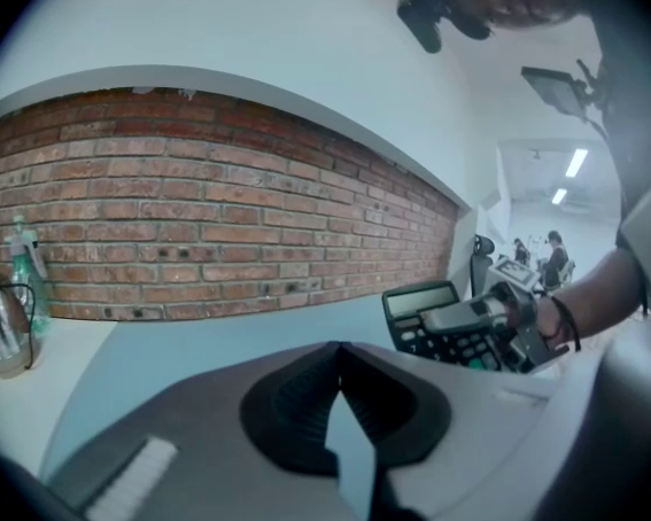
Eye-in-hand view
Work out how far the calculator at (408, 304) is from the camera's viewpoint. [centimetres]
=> Approx. 20.6 cm
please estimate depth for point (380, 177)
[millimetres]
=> Approx. 738 mm
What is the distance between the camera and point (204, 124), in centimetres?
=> Approx. 36.6 cm
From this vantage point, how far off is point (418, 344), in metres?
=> Approx. 0.174 m
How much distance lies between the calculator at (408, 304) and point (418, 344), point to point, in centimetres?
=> Approx. 5.2 cm
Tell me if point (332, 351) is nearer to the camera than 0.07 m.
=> No
